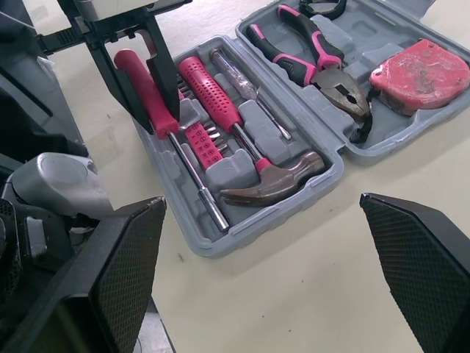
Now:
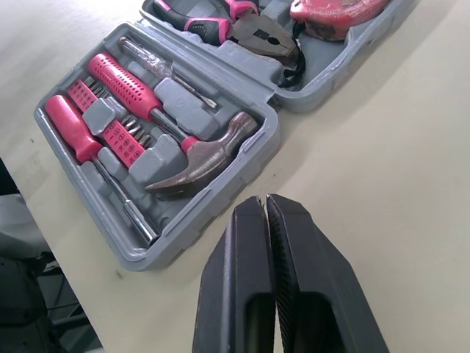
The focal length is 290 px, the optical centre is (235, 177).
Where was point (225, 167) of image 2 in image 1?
[292, 193]
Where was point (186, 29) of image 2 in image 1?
[275, 61]
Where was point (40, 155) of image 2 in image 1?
[116, 128]
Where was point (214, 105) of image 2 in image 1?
[288, 137]
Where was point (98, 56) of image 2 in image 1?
[190, 59]
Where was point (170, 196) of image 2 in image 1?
[235, 202]
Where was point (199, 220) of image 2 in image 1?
[261, 230]
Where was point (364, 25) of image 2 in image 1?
[430, 112]
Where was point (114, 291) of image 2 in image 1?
[170, 265]
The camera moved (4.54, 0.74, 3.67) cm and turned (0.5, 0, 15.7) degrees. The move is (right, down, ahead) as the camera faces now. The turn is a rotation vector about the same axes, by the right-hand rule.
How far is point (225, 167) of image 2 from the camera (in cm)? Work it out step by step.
Match in image 1: (292, 193)
Lens distortion: small
Without the rotation = (292, 193) rotated by (-0.5, 0, -15.7) degrees = (295, 179)
Parallax in x = 295 - 225 = 70 px
Pixels from centre = 295 - 235 = 60 px
Depth = (focal length * move right - pixels from centre * move ahead) / parallax = (290 * 4.54 - 60 * 3.67) / 70 = (1316.6 - 220.2) / 70 = 1096.4 / 70 = 15.7 cm
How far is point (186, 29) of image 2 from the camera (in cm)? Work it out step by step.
Match in image 1: (275, 61)
Lens distortion: small
Without the rotation = (275, 61) rotated by (-0.5, 0, -15.7) degrees = (242, 57)
Parallax in x = 242 - 186 = 56 px
Pixels from centre = 242 - 235 = 7 px
Depth = (focal length * move right - pixels from centre * move ahead) / parallax = (290 * 4.54 - 7 * 3.67) / 56 = (1316.6 - 25.69) / 56 = 1290.91 / 56 = 23.1 cm
